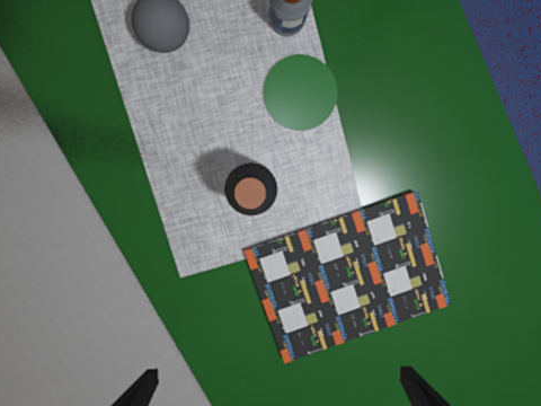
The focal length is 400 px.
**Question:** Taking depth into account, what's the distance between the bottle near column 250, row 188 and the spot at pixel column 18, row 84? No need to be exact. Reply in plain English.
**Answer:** That's roughly 105 centimetres.

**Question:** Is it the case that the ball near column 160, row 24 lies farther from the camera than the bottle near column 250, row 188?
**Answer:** Yes.

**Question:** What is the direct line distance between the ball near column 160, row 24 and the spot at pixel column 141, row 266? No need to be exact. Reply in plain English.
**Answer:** ~31 centimetres

